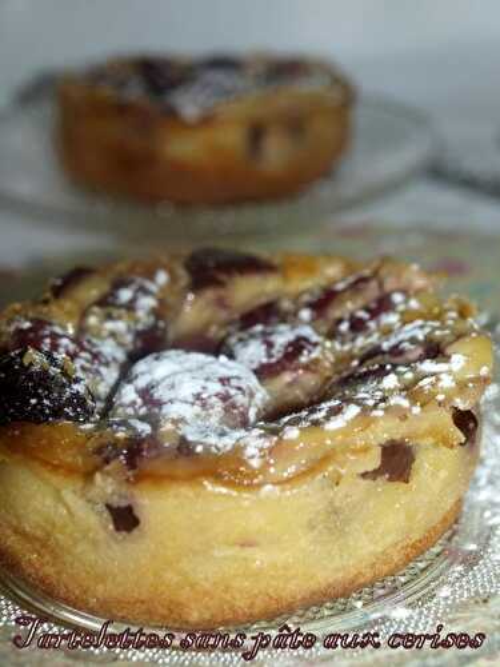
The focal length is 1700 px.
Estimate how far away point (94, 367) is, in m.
0.38
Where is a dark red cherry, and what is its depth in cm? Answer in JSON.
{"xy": [222, 266], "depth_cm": 41.5}
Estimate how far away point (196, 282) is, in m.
0.41
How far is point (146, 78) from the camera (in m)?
0.59
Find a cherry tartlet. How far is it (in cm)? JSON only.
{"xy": [202, 127], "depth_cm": 55.5}
